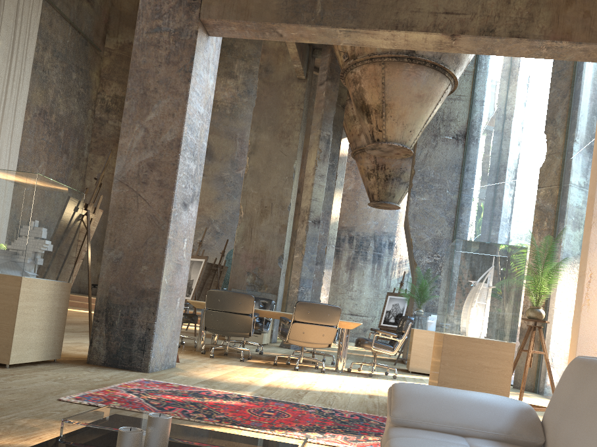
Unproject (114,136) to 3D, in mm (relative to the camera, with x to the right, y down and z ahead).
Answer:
(-6520, -3060, 21019)

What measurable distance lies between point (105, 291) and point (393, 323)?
32.1 feet

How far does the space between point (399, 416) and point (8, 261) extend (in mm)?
27507

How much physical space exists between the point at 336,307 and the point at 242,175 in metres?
13.3

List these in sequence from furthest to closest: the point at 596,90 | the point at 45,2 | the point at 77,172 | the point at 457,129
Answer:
the point at 596,90, the point at 77,172, the point at 45,2, the point at 457,129

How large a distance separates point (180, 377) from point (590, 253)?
12.2 ft

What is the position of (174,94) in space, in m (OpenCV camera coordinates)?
(-1.15, -1.19, 5.56)

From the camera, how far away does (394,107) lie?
9601 millimetres

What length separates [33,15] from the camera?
55.2 ft

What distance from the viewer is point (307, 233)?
11349 mm

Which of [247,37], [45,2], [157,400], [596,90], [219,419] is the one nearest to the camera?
[219,419]

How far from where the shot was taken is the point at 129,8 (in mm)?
21627

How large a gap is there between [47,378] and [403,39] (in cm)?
418

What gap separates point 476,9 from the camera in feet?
17.4

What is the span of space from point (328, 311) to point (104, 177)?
15.6 metres

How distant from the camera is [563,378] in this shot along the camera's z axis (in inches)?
83.4

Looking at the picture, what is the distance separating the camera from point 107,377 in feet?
15.0

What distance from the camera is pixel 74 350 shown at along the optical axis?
611 cm

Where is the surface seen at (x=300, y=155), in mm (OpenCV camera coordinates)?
(42, -1476, 12978)

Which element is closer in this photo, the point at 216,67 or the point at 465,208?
the point at 216,67

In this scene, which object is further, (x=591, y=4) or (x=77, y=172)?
(x=77, y=172)

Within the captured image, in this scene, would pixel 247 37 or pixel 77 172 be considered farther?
pixel 77 172

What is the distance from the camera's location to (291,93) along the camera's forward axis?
12.8 metres
